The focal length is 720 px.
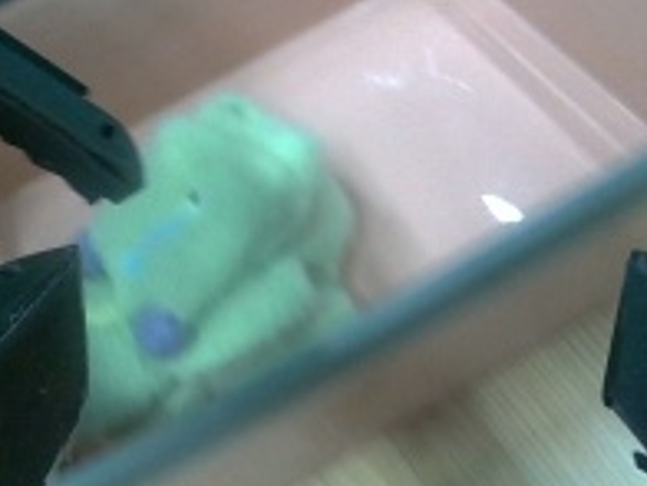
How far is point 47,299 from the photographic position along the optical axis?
0.263 feet

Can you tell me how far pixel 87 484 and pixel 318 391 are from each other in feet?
0.164

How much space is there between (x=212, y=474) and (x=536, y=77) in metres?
0.194

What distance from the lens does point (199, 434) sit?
143 millimetres

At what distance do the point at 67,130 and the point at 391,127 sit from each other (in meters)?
0.175

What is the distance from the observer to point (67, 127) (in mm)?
127

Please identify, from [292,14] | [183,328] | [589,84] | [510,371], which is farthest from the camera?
[292,14]

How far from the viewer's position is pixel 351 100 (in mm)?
296

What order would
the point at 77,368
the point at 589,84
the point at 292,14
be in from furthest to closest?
the point at 292,14 → the point at 589,84 → the point at 77,368

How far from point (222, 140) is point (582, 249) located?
0.110m

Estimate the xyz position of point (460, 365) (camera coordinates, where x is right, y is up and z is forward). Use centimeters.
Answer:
(3.8, -3.5, 20.5)

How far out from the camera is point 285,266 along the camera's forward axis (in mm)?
209

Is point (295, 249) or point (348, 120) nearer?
point (295, 249)

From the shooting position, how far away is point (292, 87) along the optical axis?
0.307 meters

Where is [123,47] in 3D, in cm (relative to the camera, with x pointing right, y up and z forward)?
(-8.0, 7.8, 28.5)

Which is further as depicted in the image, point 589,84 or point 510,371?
point 589,84

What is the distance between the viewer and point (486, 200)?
0.848 ft

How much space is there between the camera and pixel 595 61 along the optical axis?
269mm

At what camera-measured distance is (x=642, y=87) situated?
0.252 metres

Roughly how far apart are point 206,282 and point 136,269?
24 millimetres

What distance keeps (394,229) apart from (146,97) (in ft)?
0.408

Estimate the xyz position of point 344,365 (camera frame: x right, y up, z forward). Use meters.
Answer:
(0.004, -0.025, 0.146)

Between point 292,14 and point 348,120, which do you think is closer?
point 348,120
